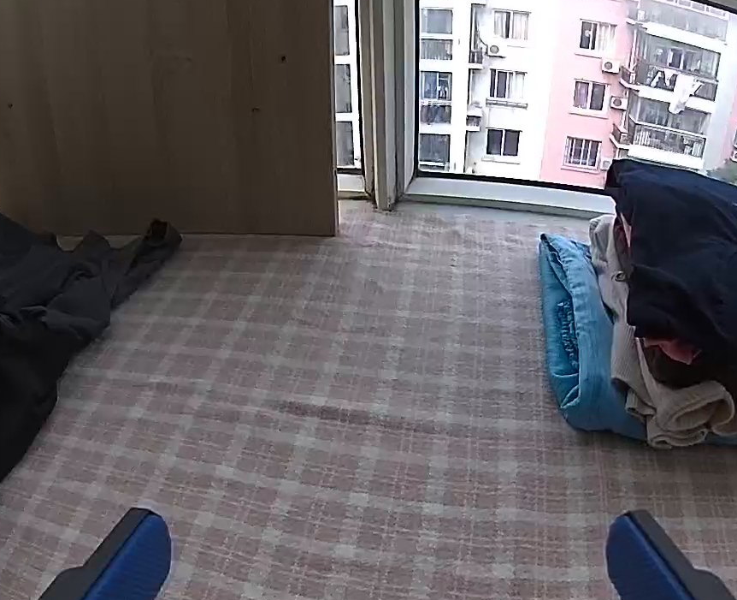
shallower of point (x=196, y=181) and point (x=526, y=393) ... point (x=526, y=393)
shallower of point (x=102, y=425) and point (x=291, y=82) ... point (x=102, y=425)
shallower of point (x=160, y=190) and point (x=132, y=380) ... point (x=132, y=380)
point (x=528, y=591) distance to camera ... 0.262 metres
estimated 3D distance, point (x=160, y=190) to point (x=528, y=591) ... 0.575 metres
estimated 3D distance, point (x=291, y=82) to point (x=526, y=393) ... 0.386 metres
